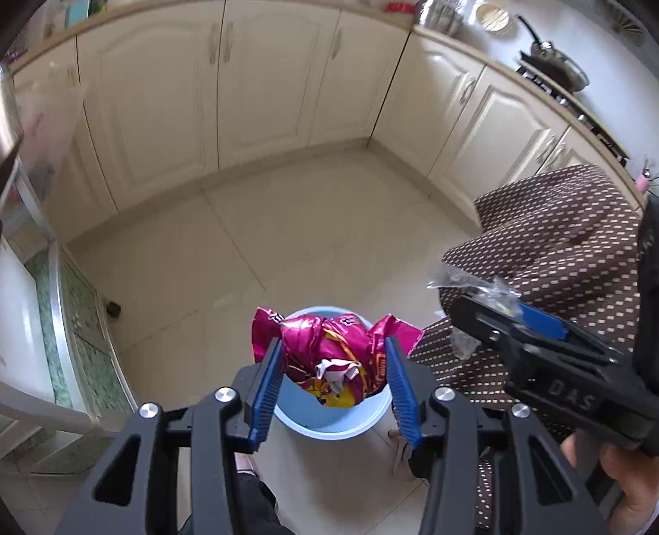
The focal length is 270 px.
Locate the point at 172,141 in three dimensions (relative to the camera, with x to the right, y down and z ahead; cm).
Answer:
(-51.7, -42.0, 69.5)

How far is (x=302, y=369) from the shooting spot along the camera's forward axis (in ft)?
0.36

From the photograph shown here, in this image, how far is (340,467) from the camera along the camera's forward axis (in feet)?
1.74

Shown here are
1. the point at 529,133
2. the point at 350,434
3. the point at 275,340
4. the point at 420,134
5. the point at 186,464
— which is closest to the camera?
the point at 275,340

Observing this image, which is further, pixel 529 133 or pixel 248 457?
pixel 529 133

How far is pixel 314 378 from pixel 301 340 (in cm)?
1.8

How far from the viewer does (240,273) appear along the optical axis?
2.605 ft

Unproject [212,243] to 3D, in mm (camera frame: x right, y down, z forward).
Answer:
(-391, -82, 830)

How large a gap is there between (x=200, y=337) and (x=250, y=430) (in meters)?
0.69

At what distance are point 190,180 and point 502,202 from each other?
3.247 ft

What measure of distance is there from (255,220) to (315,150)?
524mm

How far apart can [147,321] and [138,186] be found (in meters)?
0.47

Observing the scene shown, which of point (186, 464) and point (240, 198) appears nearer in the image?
point (186, 464)

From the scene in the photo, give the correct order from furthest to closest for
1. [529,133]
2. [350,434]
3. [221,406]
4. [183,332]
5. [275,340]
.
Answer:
[529,133]
[183,332]
[350,434]
[275,340]
[221,406]

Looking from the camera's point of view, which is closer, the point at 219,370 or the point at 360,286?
the point at 219,370

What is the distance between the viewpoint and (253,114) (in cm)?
82.4

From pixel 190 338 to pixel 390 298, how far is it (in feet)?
2.07

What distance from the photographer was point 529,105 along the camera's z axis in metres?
0.65

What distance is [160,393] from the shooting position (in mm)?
533

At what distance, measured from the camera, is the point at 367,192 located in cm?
116.2

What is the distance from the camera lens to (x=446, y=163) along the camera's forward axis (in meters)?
1.09

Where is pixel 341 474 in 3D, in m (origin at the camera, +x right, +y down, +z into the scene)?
(0.029, 0.523, 0.520)

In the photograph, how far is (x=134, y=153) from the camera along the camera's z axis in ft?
2.04
